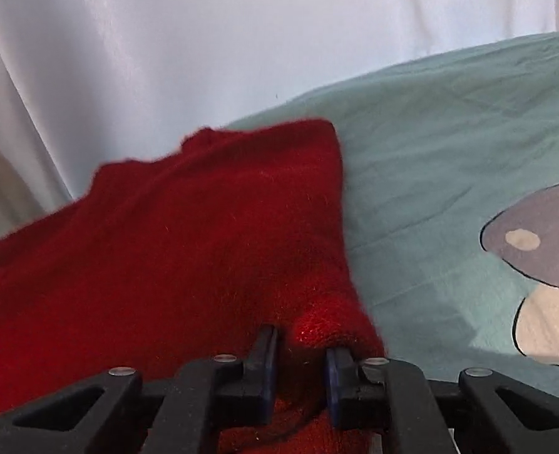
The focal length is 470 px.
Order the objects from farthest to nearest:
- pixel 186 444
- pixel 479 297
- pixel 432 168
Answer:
1. pixel 432 168
2. pixel 479 297
3. pixel 186 444

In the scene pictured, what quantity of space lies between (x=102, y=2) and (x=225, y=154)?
0.542ft

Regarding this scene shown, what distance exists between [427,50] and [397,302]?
9.82 inches

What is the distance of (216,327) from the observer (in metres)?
0.156

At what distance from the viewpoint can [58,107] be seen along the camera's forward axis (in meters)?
0.324

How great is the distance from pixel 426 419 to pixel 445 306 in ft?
0.316

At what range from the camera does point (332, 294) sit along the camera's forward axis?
13.2 centimetres

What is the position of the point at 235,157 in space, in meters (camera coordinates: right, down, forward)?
(-0.021, -0.034, 0.224)

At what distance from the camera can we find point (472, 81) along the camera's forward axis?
256 mm

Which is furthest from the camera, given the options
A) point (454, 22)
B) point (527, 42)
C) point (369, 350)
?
point (454, 22)

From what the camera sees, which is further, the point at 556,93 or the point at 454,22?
the point at 454,22

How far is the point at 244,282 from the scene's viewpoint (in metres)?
0.160

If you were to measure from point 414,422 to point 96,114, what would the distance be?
337 mm

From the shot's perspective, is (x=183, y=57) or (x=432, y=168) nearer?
(x=432, y=168)

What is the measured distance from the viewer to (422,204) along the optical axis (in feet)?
0.659

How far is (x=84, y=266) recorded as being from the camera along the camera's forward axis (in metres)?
0.217

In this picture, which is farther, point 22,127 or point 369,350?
point 22,127

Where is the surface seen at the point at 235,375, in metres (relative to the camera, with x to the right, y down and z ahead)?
(-0.010, 0.031, 0.095)

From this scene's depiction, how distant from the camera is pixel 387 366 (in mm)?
94

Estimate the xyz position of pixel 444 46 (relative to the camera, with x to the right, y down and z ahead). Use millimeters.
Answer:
(129, -145, 334)

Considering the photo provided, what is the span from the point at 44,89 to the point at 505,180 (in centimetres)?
31.6

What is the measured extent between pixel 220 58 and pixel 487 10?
0.698ft

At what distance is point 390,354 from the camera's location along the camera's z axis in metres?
0.153
